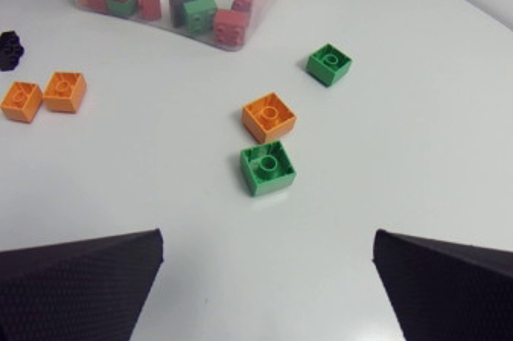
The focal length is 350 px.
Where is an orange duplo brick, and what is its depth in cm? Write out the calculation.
Location: (267, 114)
Endpoints: (255, 99), (280, 136)
Size in the image = √((280 - 255)² + (136 - 99)²) = 45 px
Actual size ≈ 3.8 cm
Distance from the camera = focal length × actual size / size in the image = 350 × 3.8 / 45 = 29.6 cm
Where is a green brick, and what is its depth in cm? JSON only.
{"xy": [267, 166], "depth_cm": 26.8}
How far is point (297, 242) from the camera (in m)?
0.245
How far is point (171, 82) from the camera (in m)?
0.308
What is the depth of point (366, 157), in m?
0.294
